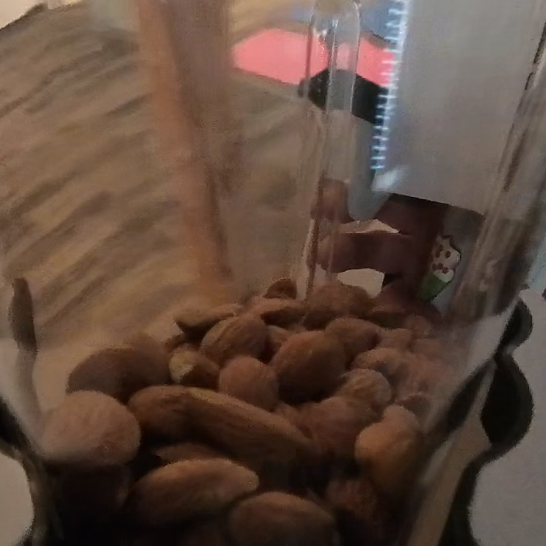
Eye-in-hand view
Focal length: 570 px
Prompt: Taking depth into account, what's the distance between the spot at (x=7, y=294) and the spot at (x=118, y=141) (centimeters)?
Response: 3 centimeters

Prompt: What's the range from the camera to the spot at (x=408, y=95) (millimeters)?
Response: 72 millimeters

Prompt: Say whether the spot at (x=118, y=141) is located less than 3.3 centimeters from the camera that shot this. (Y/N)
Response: N

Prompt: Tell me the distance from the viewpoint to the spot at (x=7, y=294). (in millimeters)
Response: 81 millimeters

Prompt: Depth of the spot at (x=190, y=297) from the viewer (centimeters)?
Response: 8 centimeters

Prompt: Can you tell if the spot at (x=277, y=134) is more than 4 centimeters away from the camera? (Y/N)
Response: Y

